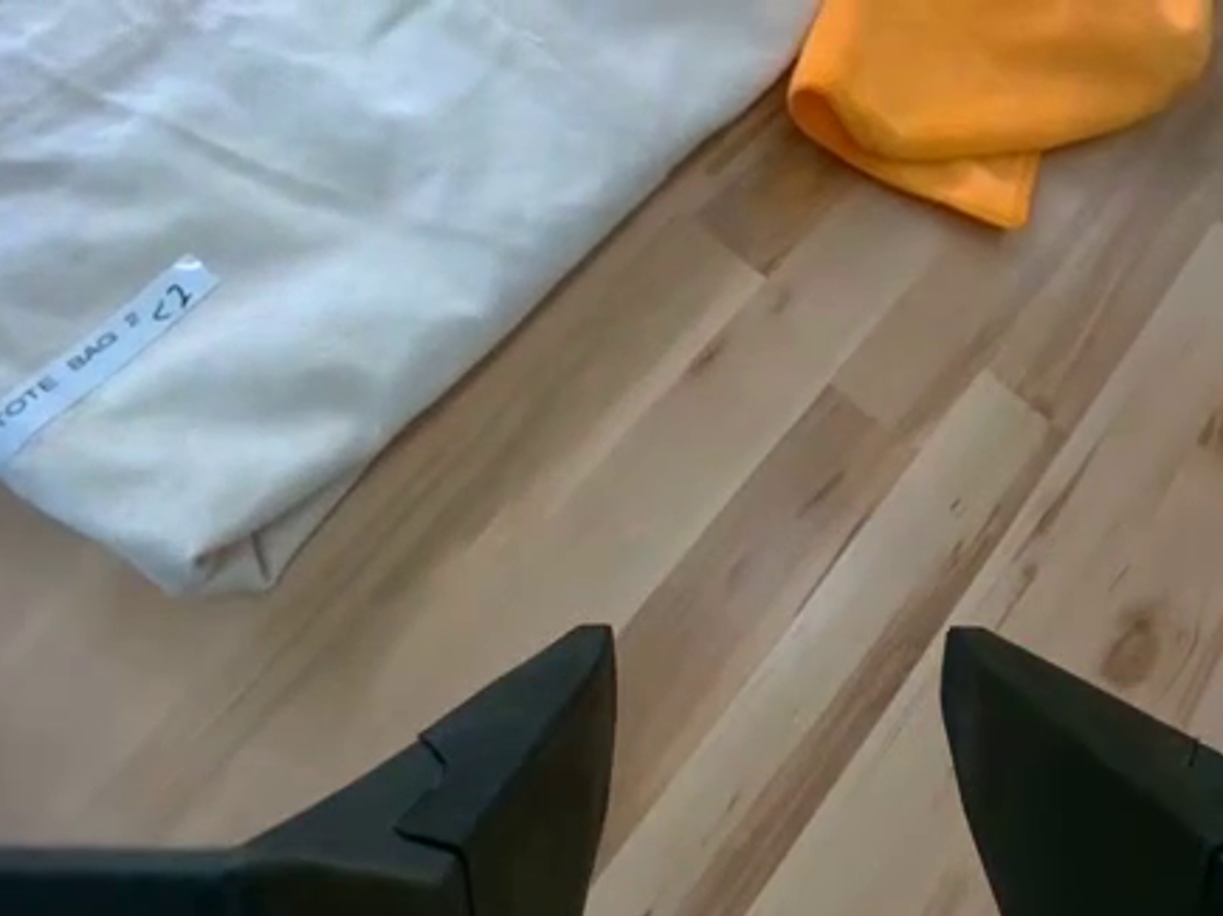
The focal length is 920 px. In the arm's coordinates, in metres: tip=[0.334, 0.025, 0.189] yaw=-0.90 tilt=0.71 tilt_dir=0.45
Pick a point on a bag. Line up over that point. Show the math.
Bag: at (283, 257)
Where the gripper would land: (630, 776)
Offset right in the picture ~ -0.118 m
Offset up in the picture ~ 0.154 m
Picture right, in the arm's axes = (cos(yaw), sin(yaw)) = (cos(-0.90), sin(-0.90)) = (0.622, -0.783)
Picture up, in the arm's axes = (-sin(yaw), cos(yaw)) = (0.783, 0.622)
Move = offset right * picture right + offset up * picture up = -0.118 * (0.622, -0.783) + 0.154 * (0.783, 0.622) = (0.047, 0.188) m
Target = tip + move = (0.334, 0.025) + (0.047, 0.188) = (0.381, 0.213) m
Distance to move = sqrt(0.047**2 + 0.188**2) = 0.194 m
Lined up before moving (within 0.02 m)? 0.194 >= 0.02, so no
